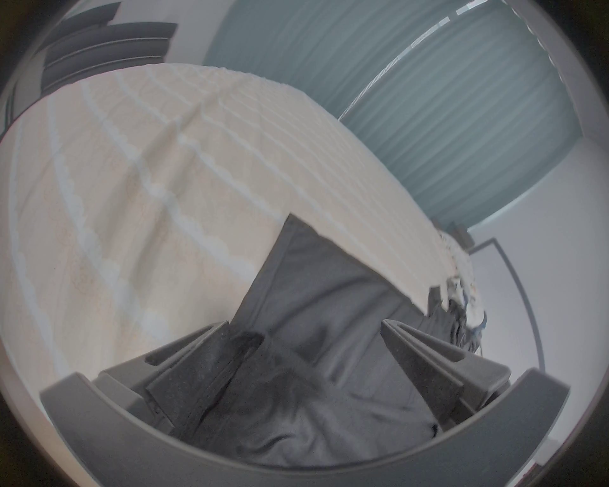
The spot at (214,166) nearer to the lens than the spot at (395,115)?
Yes
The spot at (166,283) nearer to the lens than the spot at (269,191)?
Yes
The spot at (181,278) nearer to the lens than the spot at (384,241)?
Yes
